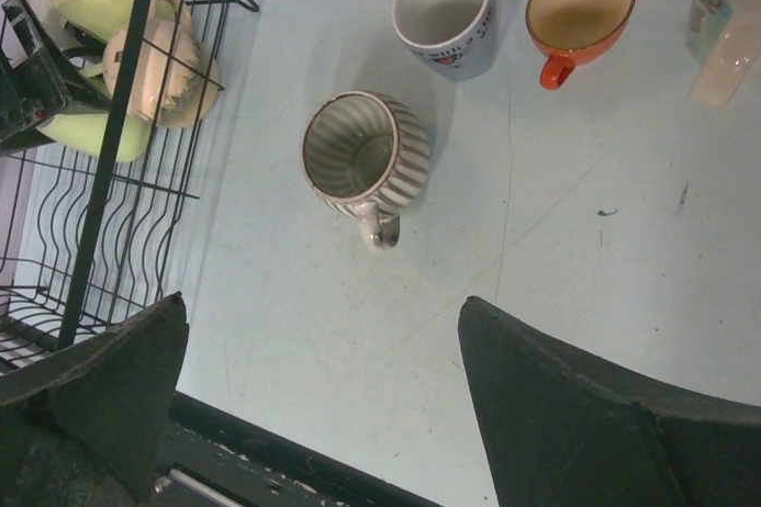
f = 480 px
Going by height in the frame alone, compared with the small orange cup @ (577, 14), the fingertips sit lower.
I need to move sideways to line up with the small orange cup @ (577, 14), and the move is 7.0 inches right.
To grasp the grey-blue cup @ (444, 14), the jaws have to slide right.
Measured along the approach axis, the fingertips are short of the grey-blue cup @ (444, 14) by 11.0 inches.
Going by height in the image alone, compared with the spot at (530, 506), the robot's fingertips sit higher.
